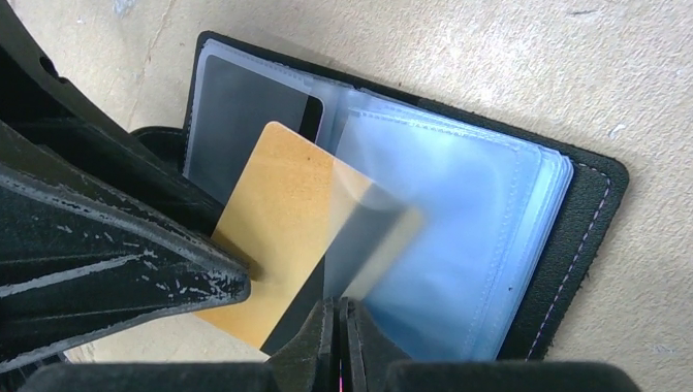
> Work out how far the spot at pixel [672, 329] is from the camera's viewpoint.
I'd say 4.2 inches.
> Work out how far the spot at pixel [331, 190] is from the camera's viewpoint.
I'd say 5.4 inches.
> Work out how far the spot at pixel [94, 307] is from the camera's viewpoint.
I'd say 5.1 inches.
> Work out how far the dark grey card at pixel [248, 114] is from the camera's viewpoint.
I'd say 6.2 inches.
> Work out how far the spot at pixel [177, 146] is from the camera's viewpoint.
I'd say 7.7 inches.
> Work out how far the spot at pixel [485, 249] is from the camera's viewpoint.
I'd say 4.7 inches.
